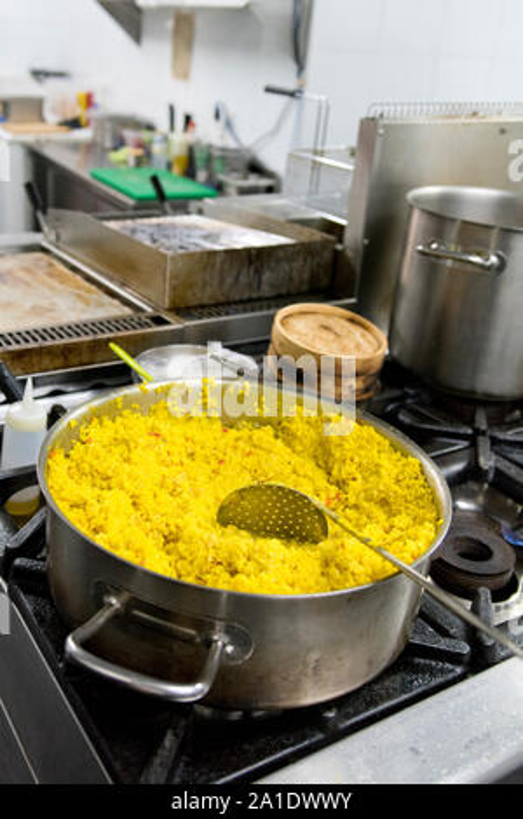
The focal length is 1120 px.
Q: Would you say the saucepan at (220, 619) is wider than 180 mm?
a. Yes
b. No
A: a
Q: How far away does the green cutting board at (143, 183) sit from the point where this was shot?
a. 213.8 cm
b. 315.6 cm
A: b
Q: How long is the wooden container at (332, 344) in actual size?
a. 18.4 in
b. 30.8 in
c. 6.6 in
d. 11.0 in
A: c
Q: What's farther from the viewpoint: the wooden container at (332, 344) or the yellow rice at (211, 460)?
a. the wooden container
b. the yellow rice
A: a
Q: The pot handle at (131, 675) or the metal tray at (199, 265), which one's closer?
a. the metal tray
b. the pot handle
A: b
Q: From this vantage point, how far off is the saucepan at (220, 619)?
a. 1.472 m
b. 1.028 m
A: b
